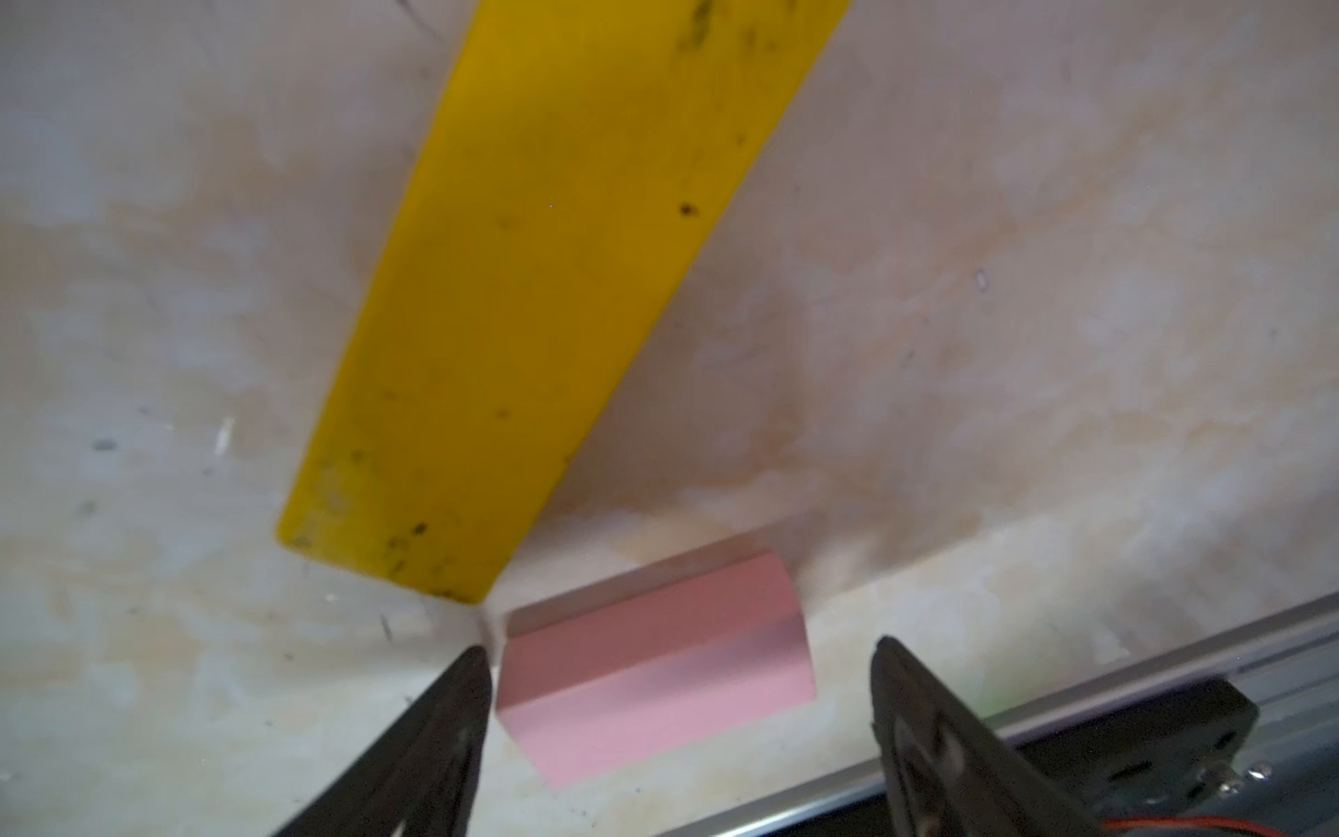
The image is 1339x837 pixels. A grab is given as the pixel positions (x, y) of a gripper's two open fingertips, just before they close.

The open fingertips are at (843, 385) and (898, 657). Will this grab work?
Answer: No

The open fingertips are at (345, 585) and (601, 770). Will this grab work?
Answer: No

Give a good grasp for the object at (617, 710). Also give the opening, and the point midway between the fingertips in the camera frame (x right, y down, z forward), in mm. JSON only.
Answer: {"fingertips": [[461, 716], [848, 586]], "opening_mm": 89, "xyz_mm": [-3, 48, 103]}

